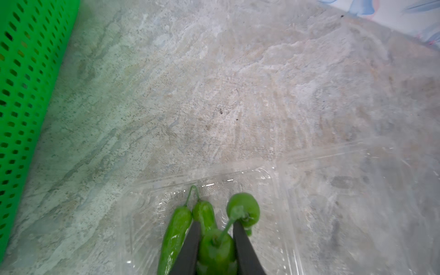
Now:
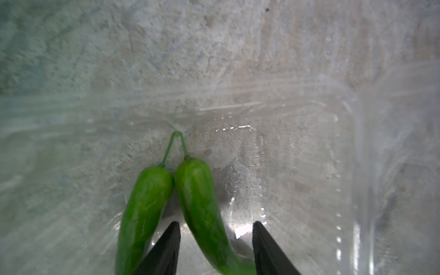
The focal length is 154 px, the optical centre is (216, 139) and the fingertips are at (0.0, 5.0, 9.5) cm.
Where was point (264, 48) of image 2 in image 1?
[237, 137]
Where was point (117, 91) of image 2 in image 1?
[161, 165]
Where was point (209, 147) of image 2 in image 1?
[210, 193]
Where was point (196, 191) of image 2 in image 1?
[205, 219]
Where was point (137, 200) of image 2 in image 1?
[174, 225]
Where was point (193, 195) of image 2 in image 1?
[204, 220]
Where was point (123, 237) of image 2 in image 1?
[165, 250]
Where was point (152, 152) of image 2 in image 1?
[177, 199]
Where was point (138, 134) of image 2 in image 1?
[171, 189]
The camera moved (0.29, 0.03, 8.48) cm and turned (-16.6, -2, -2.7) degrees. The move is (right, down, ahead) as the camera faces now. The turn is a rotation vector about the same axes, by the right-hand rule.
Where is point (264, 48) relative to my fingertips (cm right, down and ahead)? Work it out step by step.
Match in image 1: (237, 137)
Lens distortion: small, but non-square pixels can throw off triangulation
Depth by eye ≈ 10.5 cm
Right of the camera ≈ 3.3 cm
Down from the camera ≈ -5.9 cm
Offset = (right, down, depth) − fingertips = (3.3, -5.9, 10.5) − (0.0, 5.0, 9.5) = (3.3, -10.9, 1.0) cm
Between the fingers? no
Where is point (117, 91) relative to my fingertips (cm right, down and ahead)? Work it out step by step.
Match in image 1: (161, 165)
Lens distortion: small
With the camera's turn undone = (161, 165) rotated by (16.6, 2, 2.7) degrees = (167, 118)
Parallax in x = 167 − 117 = 50 px
Pixels from centre = 167 − 216 = -49 px
Depth = (focal length × move right − pixels from centre × move ahead) ÷ parallax = (154 × 0.29 − (-49) × 8.48) ÷ 50 = (44.66 − (-415.52)) ÷ 50 = 460.18 ÷ 50 = 9.2 cm
Right of the camera ≈ -5.9 cm
Down from the camera ≈ -2.7 cm
Offset = (right, down, depth) − fingertips = (-5.9, -2.7, 9.2) − (0.0, 5.0, 9.5) = (-5.9, -7.7, -0.3) cm
Between the fingers? no
